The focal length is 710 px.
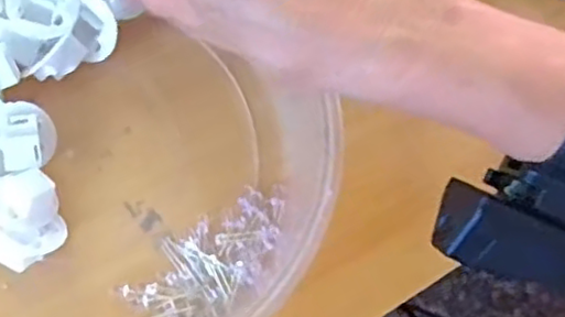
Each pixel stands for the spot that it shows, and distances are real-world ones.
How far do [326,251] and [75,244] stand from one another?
115 millimetres

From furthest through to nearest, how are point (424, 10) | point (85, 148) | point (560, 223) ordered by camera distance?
point (85, 148)
point (560, 223)
point (424, 10)

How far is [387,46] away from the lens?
252 mm

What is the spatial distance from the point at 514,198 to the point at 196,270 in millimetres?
128

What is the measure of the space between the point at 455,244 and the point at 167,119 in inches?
5.39

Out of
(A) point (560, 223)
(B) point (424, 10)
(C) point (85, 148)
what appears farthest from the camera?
(C) point (85, 148)

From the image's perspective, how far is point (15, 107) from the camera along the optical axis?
0.302m

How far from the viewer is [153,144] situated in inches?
12.91

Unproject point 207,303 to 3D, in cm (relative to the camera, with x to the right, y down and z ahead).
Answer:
(-3.2, 6.0, 29.9)

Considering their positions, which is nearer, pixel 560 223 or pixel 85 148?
pixel 560 223

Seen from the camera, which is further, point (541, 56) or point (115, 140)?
point (115, 140)

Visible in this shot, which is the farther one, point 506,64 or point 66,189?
point 66,189

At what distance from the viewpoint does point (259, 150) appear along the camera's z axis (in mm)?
332

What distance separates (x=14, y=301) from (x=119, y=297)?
4.5 centimetres

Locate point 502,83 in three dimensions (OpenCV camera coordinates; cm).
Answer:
(7.3, -2.6, 25.3)

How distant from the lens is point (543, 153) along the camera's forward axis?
0.262m

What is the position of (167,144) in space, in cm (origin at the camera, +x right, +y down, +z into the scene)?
(-5.4, -0.6, 32.9)

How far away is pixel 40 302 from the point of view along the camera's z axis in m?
0.293

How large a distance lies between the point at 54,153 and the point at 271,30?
12.7cm

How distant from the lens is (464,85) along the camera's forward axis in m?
0.254

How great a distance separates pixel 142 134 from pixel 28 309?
3.68 inches

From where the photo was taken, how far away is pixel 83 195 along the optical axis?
0.315m

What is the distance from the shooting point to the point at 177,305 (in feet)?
0.977
